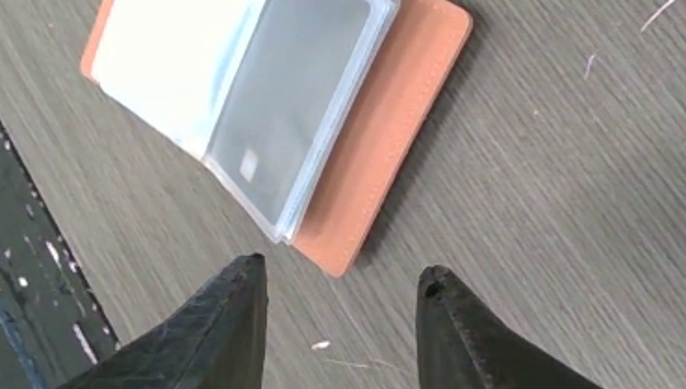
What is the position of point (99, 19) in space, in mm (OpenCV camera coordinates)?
(-103, -74, 341)

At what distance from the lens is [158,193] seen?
346mm

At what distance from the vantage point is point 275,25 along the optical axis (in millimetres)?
287

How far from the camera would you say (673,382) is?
246mm

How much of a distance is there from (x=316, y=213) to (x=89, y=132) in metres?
0.136

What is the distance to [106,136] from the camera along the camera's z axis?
1.174 feet

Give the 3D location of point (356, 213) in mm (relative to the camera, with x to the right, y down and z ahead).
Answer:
(5, 7, 276)

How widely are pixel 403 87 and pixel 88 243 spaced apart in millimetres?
191

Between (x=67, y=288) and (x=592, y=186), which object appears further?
(x=67, y=288)

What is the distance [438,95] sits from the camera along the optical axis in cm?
27.4

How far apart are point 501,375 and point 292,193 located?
19.1 cm

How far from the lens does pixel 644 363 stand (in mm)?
250

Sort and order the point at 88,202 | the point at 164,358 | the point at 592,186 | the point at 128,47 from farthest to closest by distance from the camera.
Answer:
the point at 88,202, the point at 128,47, the point at 592,186, the point at 164,358

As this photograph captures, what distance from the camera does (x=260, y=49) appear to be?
0.960 ft

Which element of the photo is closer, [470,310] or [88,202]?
[470,310]

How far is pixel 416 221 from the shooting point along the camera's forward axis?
284mm

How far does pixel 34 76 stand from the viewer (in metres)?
0.377

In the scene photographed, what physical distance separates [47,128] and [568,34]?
24.6 centimetres

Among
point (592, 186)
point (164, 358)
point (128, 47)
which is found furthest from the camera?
point (128, 47)

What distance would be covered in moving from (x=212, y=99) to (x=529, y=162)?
0.413 feet

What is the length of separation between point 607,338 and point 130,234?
207mm

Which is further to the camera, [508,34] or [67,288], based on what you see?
[67,288]

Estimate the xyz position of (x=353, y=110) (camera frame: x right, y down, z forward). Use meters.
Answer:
(0.003, -0.027, 0.257)
